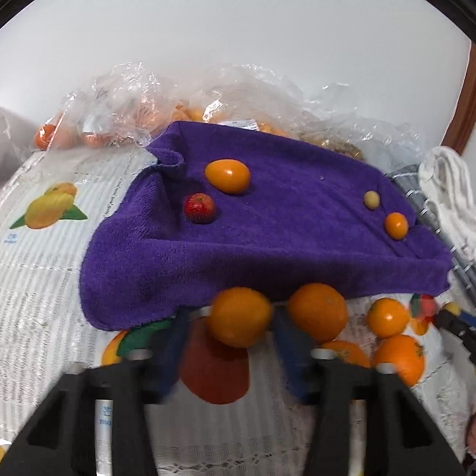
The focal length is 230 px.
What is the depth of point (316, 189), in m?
0.25
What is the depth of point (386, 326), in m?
0.12
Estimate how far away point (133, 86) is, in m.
0.22
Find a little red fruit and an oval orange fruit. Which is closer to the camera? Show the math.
Little red fruit: pixel (200, 208), depth: about 16.2 cm
Oval orange fruit: pixel (227, 176), depth: about 18.8 cm
Compare the depths: 16.2 < 18.8
Answer: little red fruit
